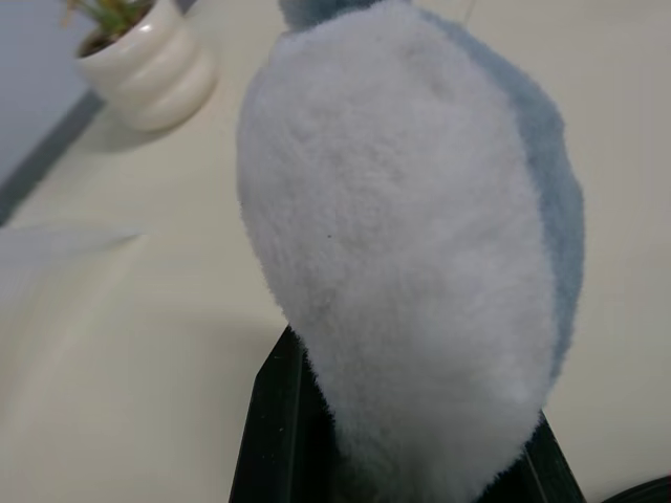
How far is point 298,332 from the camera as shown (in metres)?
0.061

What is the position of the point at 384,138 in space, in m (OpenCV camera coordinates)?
(0.006, -0.014, 0.051)

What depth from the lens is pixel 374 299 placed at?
0.052m

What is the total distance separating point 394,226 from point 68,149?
46.8 cm

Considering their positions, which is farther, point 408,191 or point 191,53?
point 191,53

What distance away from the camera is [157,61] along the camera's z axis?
31.5cm

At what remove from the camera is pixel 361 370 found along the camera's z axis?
5.4 cm

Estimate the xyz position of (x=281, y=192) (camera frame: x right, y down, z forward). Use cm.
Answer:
(-0.7, -0.8, 5.7)

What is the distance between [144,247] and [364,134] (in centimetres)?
25.0

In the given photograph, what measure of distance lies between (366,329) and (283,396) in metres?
0.020

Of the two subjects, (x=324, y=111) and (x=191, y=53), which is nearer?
(x=324, y=111)

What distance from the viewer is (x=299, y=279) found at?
0.057 meters

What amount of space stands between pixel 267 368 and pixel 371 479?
0.076 ft

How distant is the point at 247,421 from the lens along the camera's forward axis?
61 mm

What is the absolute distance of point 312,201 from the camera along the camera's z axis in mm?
54

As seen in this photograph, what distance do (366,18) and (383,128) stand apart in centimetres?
1.6

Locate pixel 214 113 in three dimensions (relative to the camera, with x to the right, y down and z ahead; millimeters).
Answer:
(-98, -114, 336)

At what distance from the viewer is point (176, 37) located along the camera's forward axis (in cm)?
32.6

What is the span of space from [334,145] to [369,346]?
2.6 centimetres

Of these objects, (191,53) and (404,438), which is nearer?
(404,438)

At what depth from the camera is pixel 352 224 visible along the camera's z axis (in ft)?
0.170
